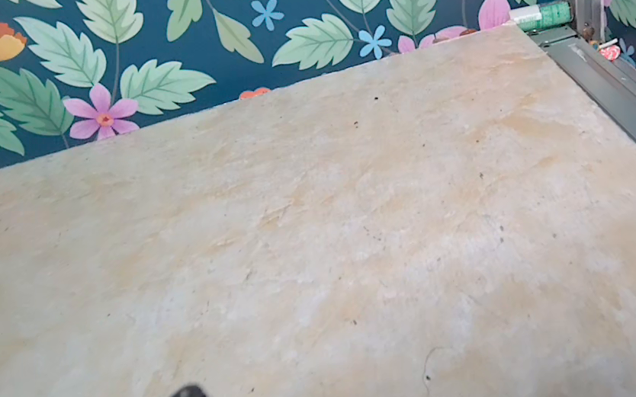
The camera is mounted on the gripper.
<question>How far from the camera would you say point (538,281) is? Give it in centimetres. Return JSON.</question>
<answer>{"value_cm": 25}</answer>
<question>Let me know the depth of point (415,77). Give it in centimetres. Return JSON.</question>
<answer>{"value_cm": 45}</answer>
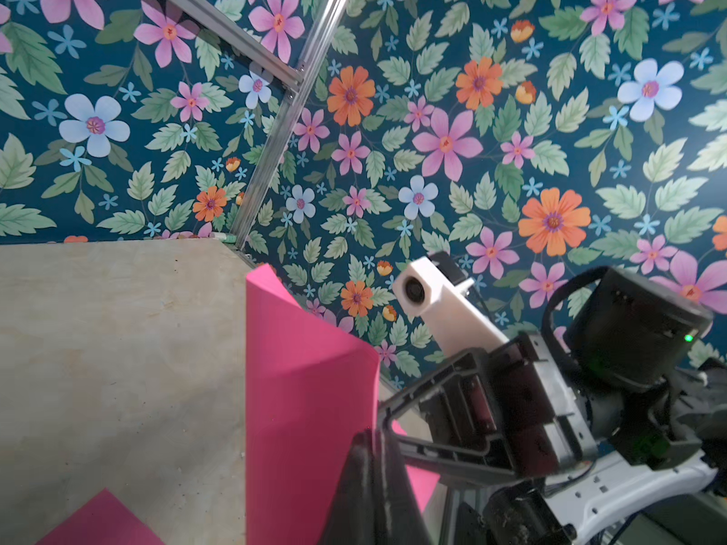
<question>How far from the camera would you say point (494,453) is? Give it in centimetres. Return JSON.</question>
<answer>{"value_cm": 16}</answer>
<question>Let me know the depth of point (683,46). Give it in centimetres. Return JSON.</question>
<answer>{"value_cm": 46}</answer>
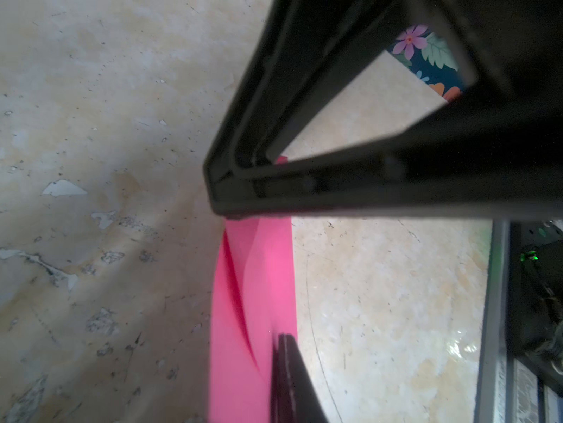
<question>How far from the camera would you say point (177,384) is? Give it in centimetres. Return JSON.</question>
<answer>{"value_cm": 12}</answer>
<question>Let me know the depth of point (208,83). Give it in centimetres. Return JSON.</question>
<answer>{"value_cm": 22}</answer>
